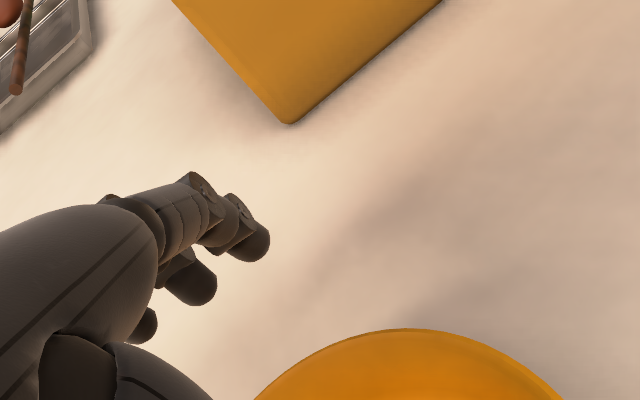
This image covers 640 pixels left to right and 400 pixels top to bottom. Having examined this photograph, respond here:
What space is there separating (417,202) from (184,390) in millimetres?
217

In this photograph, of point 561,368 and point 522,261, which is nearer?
point 561,368

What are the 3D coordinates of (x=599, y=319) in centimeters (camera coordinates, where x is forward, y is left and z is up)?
(21.2, -9.7, -4.2)

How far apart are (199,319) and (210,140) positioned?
0.517 ft

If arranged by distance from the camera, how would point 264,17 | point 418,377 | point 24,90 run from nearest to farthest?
point 418,377 < point 264,17 < point 24,90

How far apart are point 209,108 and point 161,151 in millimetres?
51

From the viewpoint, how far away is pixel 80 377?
80 millimetres

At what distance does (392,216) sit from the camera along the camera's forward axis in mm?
297

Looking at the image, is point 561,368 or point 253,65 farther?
point 253,65

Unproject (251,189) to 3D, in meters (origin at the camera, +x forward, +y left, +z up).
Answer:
(0.379, 0.043, 0.007)

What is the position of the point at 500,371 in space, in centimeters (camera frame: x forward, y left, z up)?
(17.0, -5.0, -4.8)

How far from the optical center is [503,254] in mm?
249

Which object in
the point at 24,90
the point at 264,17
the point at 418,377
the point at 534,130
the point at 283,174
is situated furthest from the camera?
the point at 24,90

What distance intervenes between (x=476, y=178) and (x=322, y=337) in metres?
0.102

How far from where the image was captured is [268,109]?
425 millimetres

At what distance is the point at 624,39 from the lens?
0.919ft

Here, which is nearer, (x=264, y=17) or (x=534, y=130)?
(x=534, y=130)

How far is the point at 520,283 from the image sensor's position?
23.7cm

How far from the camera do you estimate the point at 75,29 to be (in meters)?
0.738

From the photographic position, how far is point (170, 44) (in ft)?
2.006

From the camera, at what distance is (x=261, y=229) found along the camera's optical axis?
214 mm

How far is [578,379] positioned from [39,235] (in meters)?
0.177

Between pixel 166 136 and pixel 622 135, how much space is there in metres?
0.347
